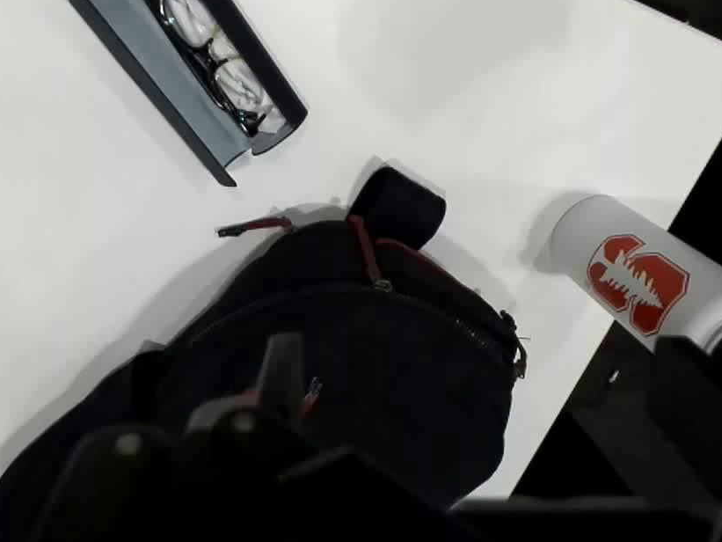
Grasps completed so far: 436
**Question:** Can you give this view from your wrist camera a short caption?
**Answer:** Everyday items on a white table

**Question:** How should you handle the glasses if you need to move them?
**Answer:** Grip them gently by the frame and avoid pressing on or scratching the lenses.

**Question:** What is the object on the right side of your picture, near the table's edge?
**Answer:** It is a white cylindrical container with a red emblem that has a white tree on it.

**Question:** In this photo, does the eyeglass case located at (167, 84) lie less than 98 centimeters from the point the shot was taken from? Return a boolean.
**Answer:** true

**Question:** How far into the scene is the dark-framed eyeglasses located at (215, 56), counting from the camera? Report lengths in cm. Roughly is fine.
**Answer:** 49

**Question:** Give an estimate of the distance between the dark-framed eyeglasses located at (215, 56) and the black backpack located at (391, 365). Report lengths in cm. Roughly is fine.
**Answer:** 26

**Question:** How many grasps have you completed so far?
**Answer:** I have completed 436 grasps so far.

